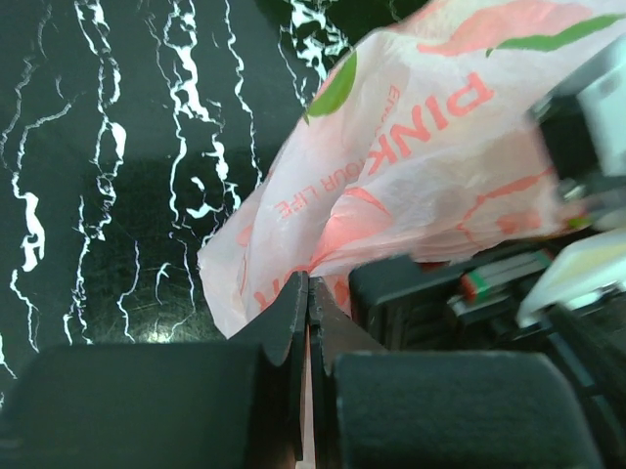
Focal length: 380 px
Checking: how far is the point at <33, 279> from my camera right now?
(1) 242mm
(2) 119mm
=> (1) 242mm
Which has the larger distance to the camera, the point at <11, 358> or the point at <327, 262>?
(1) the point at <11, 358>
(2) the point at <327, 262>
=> (1) the point at <11, 358>
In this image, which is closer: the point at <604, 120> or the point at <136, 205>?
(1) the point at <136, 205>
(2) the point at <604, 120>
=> (2) the point at <604, 120>
